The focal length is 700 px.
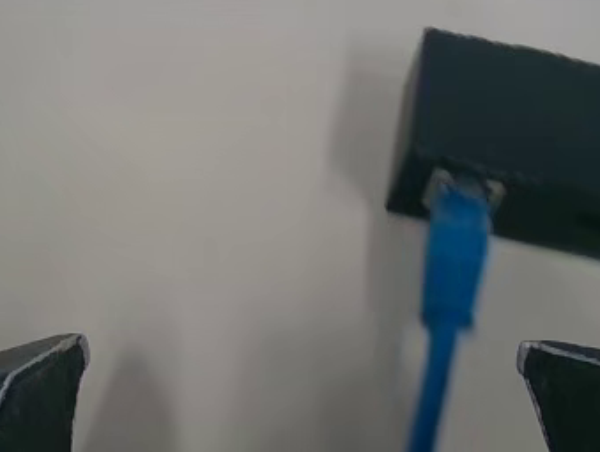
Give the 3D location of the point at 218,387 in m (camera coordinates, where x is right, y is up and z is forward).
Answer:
(-0.015, -0.029, 0.123)

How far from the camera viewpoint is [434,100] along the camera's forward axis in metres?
0.150

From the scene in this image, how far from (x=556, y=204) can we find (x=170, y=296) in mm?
79

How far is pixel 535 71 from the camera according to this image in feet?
0.521

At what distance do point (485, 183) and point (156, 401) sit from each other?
0.252ft

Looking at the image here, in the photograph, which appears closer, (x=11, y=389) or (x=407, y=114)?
(x=11, y=389)

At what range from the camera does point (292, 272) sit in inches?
5.61

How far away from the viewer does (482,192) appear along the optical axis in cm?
14.2

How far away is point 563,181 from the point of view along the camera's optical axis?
0.463ft

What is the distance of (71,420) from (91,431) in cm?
2.7

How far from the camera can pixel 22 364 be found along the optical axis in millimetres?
77

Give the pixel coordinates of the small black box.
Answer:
(540, 144)

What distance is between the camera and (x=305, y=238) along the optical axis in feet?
0.487

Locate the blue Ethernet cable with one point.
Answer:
(429,445)

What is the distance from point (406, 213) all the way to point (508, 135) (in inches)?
1.04

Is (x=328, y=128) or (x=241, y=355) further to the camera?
(x=328, y=128)

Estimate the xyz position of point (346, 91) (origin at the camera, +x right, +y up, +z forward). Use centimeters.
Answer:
(1.1, 3.3, 17.9)

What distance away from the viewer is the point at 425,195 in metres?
0.150

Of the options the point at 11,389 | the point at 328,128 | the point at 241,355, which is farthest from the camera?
the point at 328,128
